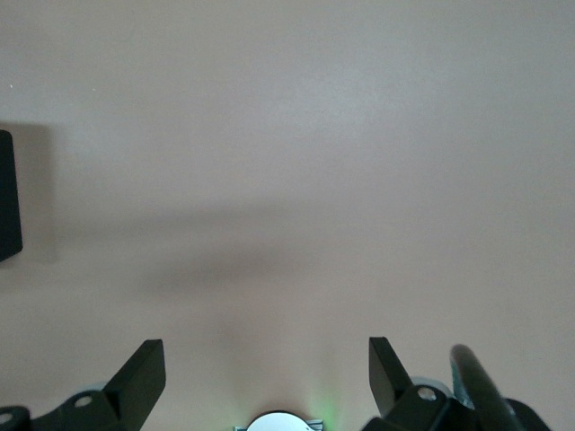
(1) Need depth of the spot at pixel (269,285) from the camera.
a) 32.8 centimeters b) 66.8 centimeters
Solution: b
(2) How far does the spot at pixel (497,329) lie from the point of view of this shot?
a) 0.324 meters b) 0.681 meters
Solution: b
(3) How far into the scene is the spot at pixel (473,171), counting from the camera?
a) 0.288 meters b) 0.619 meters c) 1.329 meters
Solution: b
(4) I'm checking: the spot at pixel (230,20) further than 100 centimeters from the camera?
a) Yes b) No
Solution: b
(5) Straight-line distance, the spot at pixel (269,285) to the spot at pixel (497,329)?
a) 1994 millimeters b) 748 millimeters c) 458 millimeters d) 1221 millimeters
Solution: c
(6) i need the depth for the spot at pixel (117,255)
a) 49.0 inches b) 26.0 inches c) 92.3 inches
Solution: b
